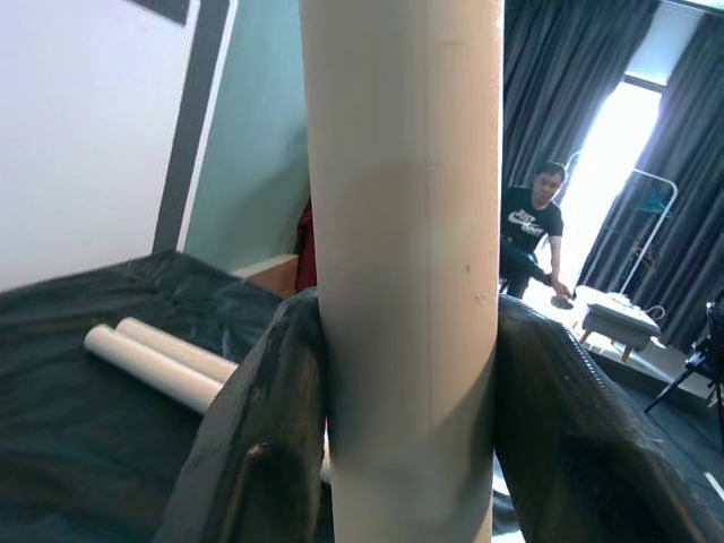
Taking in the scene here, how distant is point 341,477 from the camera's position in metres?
0.085

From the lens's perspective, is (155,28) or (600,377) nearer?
(600,377)

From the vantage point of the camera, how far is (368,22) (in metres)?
0.065

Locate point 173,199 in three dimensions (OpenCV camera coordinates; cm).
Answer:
(-38.3, -14.1, 90.3)

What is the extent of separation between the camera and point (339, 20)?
0.067 meters

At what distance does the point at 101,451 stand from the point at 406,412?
16.56 inches

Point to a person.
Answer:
(526,238)

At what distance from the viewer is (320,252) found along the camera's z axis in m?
0.079

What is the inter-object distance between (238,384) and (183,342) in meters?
0.519

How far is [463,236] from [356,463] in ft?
0.143

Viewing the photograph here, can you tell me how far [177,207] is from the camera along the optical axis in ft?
3.018

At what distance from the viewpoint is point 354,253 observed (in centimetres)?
7.3

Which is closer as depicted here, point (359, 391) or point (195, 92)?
point (359, 391)

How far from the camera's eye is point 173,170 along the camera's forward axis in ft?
2.876

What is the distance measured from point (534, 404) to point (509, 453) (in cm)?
1.4

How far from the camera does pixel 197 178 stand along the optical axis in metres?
0.944

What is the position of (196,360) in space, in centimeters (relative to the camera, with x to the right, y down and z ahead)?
(-19.0, 9.9, 50.8)
